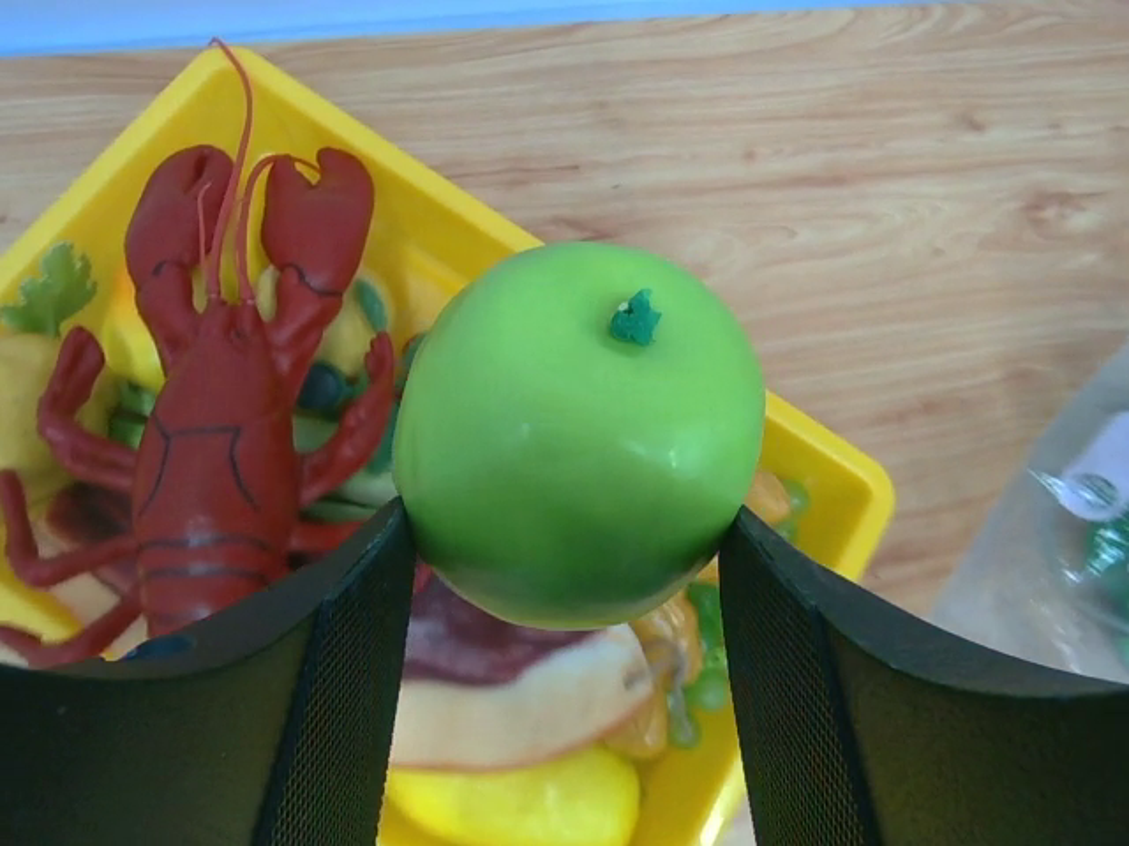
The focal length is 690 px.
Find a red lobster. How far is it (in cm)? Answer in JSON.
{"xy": [217, 483], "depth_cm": 21.9}
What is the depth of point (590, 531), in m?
0.114
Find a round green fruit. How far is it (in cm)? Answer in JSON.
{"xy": [583, 422], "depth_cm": 11.1}
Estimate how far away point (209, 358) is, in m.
0.235
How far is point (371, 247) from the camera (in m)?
0.348
